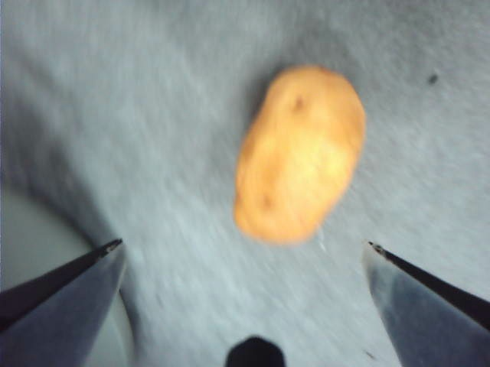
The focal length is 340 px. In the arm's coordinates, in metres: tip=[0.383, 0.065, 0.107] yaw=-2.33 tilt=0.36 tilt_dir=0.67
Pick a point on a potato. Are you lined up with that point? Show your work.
Potato: pixel (302, 147)
Where the gripper would land: (281, 208)
Gap right in the picture ≈ 0.008 m
Gap up in the picture ≈ 0.032 m
Picture right, in the arm's axes = (cos(yaw), sin(yaw)) = (cos(-2.33), sin(-2.33)) = (-0.688, -0.725)
Picture up, in the arm's axes = (-sin(yaw), cos(yaw)) = (0.725, -0.688)
Move = gap right × picture right + gap up × picture up = 0.008 × (-0.688, -0.725) + 0.032 × (0.725, -0.688) = (0.018, -0.028) m
New position = tip + move = (0.383, 0.065) + (0.018, -0.028) = (0.401, 0.037) m
Length of the move = √(0.018² + (-0.028)²) = 0.033 m
Lined up (within 0.02 m)? 0.033 ≥ 0.02, so no
